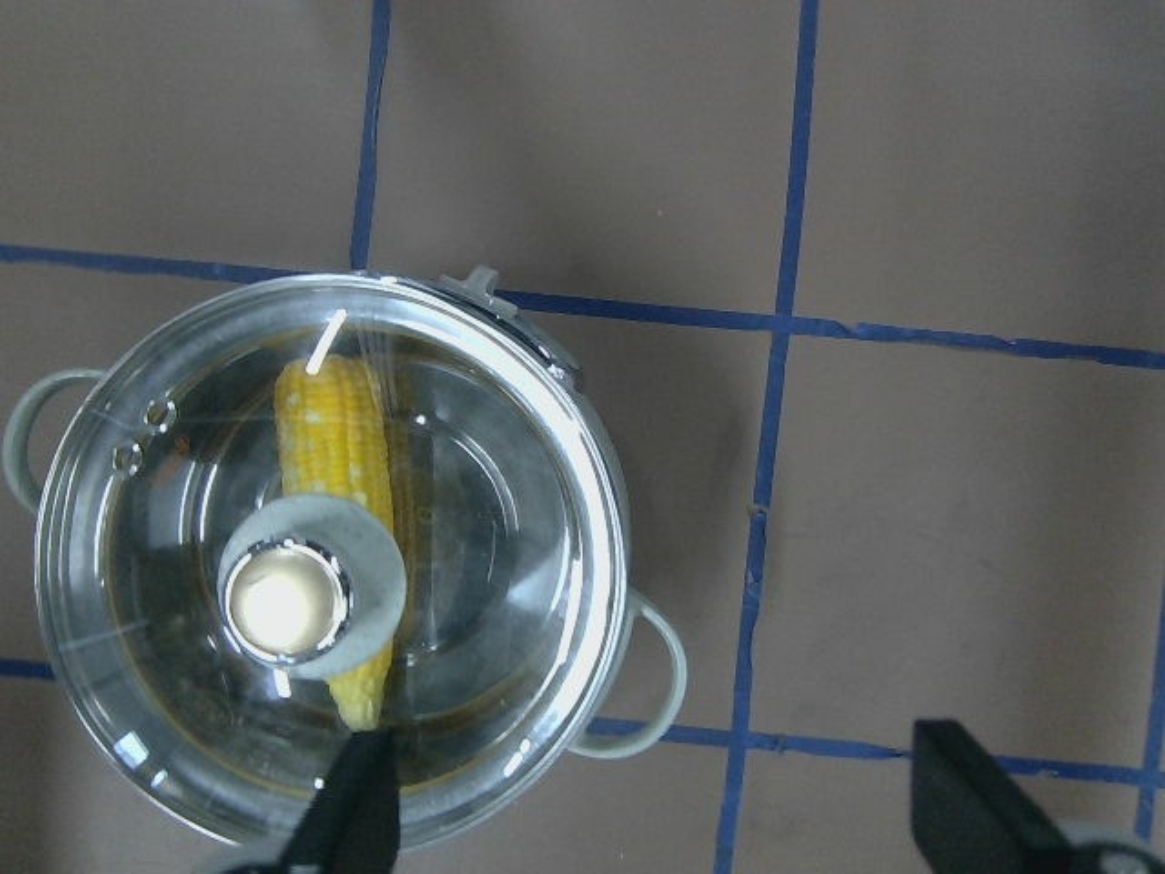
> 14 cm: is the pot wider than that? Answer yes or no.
Yes.
